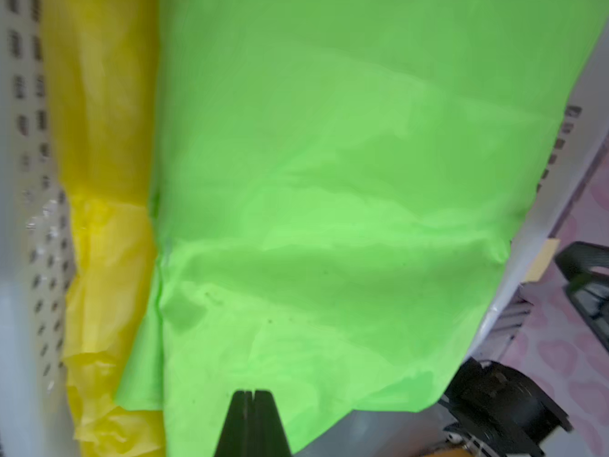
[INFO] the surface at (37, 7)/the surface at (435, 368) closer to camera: surface at (37, 7)
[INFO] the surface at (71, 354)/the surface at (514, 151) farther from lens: surface at (514, 151)
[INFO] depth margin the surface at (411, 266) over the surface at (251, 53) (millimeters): 84
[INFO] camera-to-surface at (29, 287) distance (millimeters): 92
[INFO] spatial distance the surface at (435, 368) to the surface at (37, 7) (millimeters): 246
